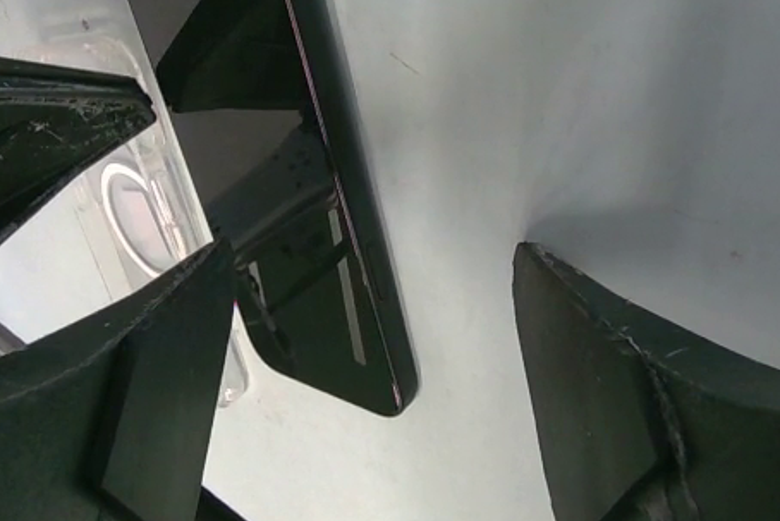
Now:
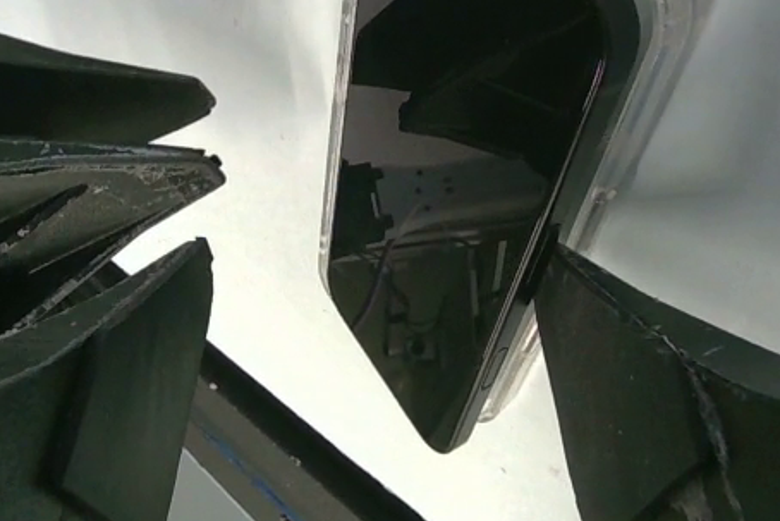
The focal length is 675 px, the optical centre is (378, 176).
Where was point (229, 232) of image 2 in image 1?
hidden
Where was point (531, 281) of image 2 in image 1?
moved
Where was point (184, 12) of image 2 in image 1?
hidden
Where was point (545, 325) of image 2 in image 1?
on the gripper
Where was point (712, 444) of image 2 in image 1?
on the gripper
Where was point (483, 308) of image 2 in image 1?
moved
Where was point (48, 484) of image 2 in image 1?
on the gripper
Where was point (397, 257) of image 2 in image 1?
moved
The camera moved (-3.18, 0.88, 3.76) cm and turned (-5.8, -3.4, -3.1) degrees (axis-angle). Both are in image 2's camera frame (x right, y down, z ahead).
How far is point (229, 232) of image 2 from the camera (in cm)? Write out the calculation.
Match in image 1: hidden, so can't triangulate
Depth ≈ 29.2 cm
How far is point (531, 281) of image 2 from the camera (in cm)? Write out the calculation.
Match in image 1: it moved, so can't triangulate
Depth ≈ 14.4 cm
